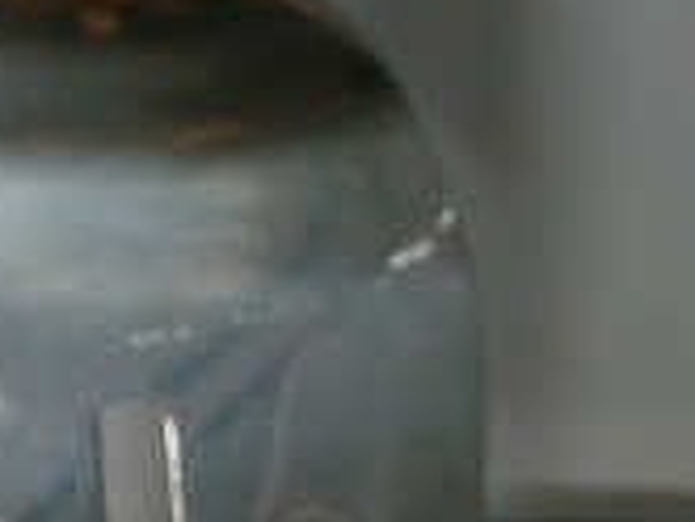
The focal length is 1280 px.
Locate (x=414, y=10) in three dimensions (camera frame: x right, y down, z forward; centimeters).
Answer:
(0.7, -2.4, 12.4)

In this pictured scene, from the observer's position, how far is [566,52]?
12.7cm

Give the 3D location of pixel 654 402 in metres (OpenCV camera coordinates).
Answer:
(0.034, 0.016, 0.146)

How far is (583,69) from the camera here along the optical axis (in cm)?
12.8

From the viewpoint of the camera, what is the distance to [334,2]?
0.123m

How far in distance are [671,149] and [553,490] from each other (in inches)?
1.68

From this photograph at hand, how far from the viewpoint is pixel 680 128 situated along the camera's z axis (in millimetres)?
132

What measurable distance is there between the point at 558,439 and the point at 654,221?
28 millimetres

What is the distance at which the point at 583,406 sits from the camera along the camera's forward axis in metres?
0.146

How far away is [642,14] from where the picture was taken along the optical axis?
4.97 inches

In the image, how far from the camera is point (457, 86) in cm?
12.8

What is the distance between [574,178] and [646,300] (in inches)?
0.67

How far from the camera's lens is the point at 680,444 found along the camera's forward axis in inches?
5.87

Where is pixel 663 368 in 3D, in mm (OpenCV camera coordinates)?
(35, 12, 145)

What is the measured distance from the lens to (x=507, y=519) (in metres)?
0.151
